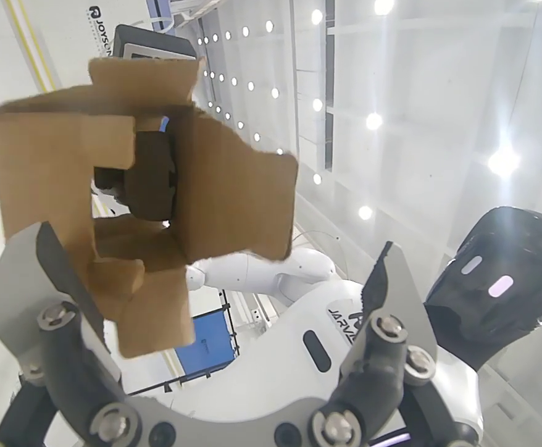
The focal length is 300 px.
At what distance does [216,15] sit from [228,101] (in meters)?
2.043

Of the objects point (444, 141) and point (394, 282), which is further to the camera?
point (444, 141)

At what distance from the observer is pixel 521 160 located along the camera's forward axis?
354.1 cm

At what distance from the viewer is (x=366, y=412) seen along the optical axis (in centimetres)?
6.3

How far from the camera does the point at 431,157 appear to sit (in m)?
4.331

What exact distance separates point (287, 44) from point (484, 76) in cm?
355.4

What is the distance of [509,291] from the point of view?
0.455m

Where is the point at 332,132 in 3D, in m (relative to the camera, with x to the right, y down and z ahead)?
(1.141, -1.707, 5.758)

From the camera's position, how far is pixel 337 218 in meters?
6.276

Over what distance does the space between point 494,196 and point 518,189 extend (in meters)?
0.253

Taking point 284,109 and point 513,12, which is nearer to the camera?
point 513,12

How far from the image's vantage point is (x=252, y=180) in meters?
0.115

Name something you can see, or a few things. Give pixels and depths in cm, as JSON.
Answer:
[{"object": "carton", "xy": [37, 163], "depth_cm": 10.1}]

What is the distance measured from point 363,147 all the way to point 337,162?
685 mm

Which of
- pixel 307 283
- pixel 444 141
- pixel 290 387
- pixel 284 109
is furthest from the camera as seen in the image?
pixel 284 109

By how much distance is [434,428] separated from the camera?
7.2 cm

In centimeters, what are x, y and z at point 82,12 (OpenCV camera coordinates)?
(-149.5, -170.8, 212.6)

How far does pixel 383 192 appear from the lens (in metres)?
5.175
